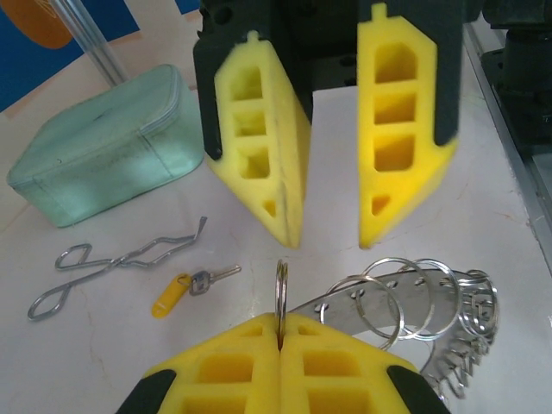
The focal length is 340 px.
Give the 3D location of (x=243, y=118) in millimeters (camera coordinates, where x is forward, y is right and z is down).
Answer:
(106, -10, -27)

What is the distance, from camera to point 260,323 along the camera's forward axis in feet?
0.274

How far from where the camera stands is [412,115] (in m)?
0.093

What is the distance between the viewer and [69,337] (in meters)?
0.331

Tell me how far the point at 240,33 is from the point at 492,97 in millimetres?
373

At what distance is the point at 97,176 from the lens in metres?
0.448

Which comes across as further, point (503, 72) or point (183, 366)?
point (503, 72)

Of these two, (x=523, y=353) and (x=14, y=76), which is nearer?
(x=523, y=353)

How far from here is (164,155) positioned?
451 mm

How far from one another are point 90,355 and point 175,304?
0.089 m

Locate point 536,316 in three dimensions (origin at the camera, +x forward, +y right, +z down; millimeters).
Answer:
(209, 162, 68)

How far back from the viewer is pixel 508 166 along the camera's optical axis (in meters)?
0.298

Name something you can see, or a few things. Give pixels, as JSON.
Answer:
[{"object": "band", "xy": [405, 297]}]

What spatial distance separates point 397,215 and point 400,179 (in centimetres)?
1.1

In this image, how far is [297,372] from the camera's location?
0.208ft

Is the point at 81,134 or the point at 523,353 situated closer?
the point at 523,353

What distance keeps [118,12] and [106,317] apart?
2.215ft

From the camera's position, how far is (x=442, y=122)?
88 millimetres
